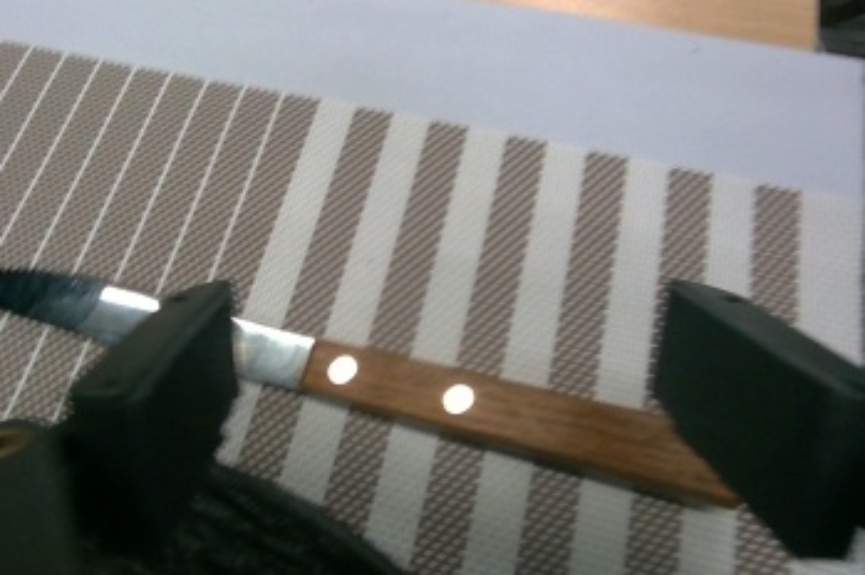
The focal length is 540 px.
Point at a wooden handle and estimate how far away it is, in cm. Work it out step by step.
Pixel: (588, 434)
Endpoints: (517, 451), (535, 387)
Span in the image = sqrt((535 - 517)^2 + (451 - 387)^2) = 66 px
Real span ≈ 1.4 cm
Depth = focal length * real span / span in the image = 540 * 1.4 / 66 = 11.5 cm
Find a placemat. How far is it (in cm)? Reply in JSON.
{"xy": [449, 244], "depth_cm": 14.3}
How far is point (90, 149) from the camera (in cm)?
16.1
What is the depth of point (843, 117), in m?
0.150
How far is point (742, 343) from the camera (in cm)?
7.2
